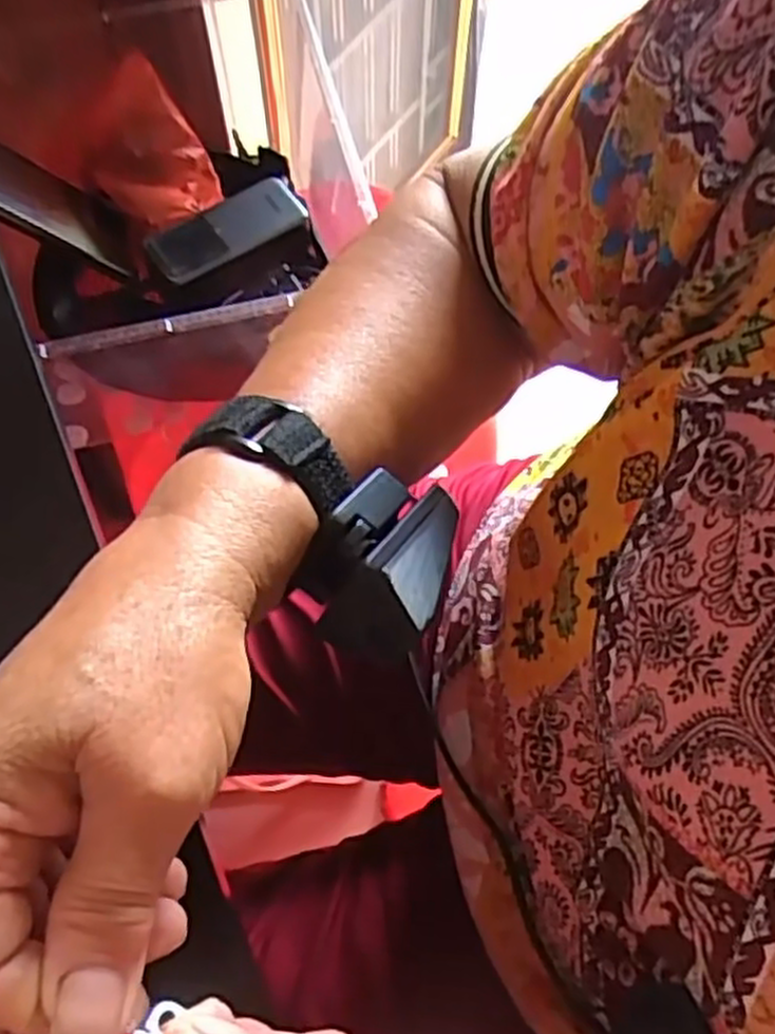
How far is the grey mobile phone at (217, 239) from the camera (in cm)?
66.2
